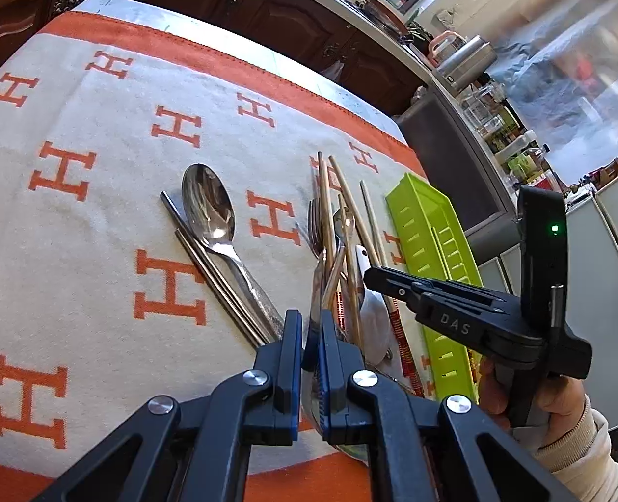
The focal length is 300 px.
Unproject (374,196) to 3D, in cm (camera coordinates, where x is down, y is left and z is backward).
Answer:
(-7.0, -8.5, -38.0)

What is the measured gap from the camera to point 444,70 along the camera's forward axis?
100.4 cm

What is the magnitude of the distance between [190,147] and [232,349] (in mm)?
167

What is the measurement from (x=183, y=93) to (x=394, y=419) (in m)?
0.314

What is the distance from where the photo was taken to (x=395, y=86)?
99.4 cm

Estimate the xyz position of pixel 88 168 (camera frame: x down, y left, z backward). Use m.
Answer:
(-0.057, 0.155, -0.166)

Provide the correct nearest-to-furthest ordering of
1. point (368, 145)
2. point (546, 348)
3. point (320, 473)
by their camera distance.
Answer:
1. point (546, 348)
2. point (320, 473)
3. point (368, 145)

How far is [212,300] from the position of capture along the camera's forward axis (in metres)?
0.187

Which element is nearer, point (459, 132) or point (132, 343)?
point (132, 343)

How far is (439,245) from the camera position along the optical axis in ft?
1.398

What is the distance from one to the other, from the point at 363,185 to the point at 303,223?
0.134 meters

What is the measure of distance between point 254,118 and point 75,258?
0.238 metres

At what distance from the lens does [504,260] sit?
69.6cm

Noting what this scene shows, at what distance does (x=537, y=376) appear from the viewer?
12.9cm

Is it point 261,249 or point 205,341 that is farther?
point 261,249

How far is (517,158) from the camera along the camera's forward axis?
2.753ft

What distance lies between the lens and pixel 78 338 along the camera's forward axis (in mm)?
123

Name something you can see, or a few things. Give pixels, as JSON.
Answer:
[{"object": "lime-green tray", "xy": [427, 215]}]
